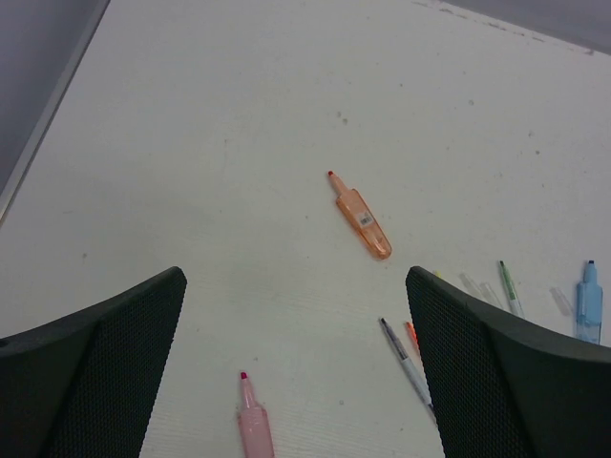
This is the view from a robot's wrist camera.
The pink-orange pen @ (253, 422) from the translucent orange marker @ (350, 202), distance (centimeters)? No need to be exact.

23 cm

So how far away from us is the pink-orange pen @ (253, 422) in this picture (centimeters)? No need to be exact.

33 cm

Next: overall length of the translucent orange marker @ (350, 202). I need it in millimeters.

114 mm

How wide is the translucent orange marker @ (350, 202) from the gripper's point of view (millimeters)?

25 mm

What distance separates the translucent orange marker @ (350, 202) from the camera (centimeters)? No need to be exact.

40 cm

